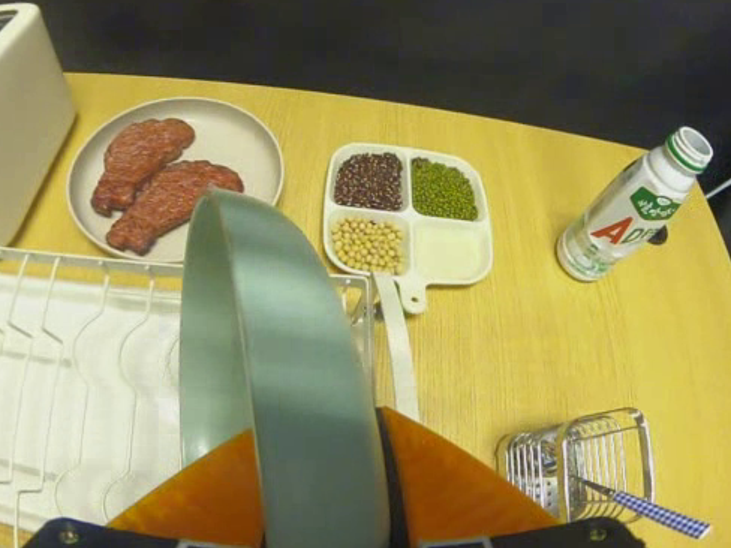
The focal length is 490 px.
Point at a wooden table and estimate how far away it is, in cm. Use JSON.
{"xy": [566, 342], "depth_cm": 40.3}
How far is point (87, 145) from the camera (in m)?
0.420
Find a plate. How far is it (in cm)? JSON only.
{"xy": [282, 387], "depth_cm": 8.9}
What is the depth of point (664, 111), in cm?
65.3
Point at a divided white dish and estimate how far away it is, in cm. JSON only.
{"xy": [408, 214], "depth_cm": 44.1}
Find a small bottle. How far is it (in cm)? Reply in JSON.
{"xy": [634, 207], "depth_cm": 35.1}
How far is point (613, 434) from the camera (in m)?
0.350
